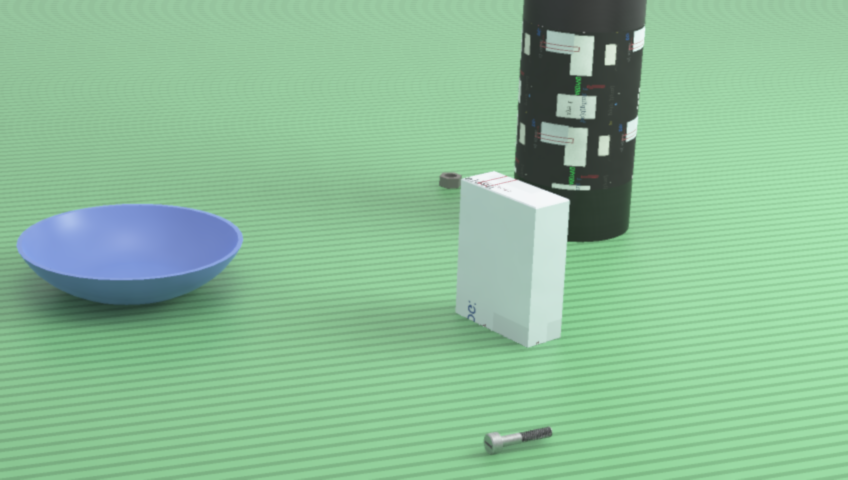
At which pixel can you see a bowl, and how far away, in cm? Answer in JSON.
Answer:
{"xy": [130, 251], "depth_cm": 111.5}

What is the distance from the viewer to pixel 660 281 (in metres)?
1.11

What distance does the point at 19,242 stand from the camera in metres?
1.05

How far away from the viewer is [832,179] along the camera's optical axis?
1.35 meters

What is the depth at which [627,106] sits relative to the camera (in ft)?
3.82

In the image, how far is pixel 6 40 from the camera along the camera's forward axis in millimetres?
1717

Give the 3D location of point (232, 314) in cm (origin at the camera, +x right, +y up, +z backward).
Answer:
(-12.2, -4.7, -103.5)

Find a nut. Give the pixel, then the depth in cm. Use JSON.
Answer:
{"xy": [450, 180], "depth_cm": 128.9}

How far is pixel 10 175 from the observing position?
128.7cm

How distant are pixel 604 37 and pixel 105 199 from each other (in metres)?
0.40

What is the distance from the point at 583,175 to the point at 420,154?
9.56 inches

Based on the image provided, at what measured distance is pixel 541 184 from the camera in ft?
3.86

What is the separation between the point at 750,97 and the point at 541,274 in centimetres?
67.4

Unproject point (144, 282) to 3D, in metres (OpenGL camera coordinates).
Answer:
(-0.172, -0.026, -1.001)

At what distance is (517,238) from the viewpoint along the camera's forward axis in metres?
0.99

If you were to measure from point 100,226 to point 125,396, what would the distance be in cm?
23.0

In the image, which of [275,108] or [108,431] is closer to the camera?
[108,431]

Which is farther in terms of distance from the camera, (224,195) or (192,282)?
(224,195)

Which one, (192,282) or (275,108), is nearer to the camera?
(192,282)
